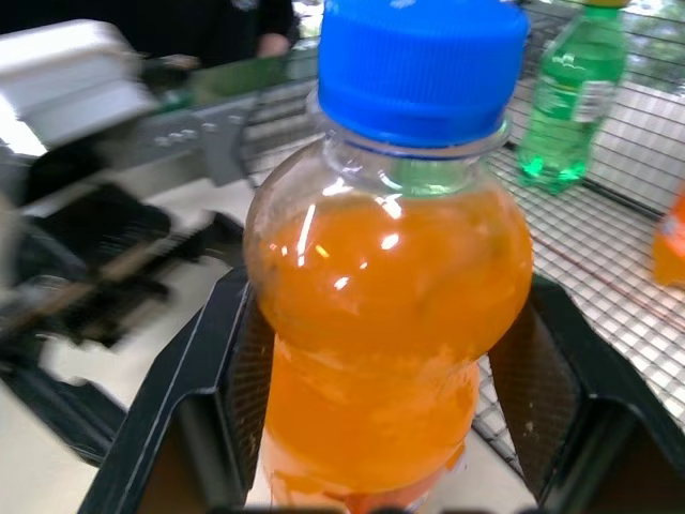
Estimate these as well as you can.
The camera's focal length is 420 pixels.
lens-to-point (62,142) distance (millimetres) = 102
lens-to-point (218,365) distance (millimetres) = 62
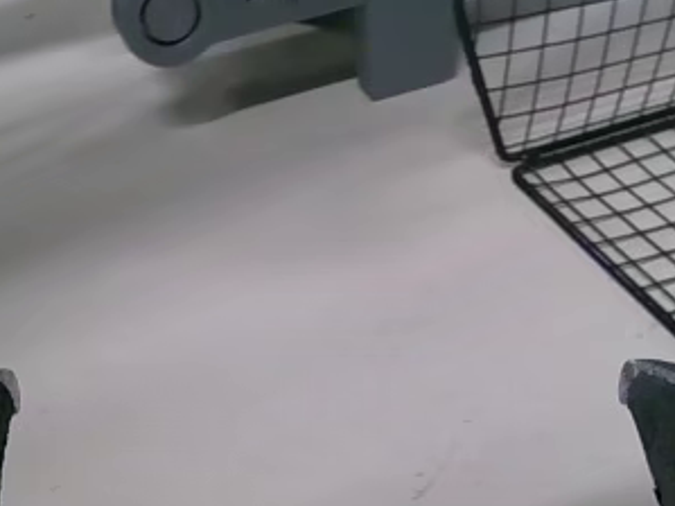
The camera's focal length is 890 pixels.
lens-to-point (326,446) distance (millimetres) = 233
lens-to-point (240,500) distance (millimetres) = 219
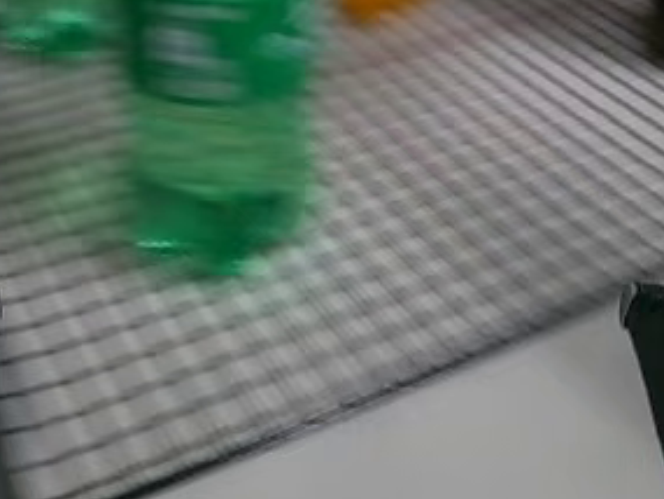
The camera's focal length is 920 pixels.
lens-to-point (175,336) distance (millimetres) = 265
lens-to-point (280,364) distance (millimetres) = 260
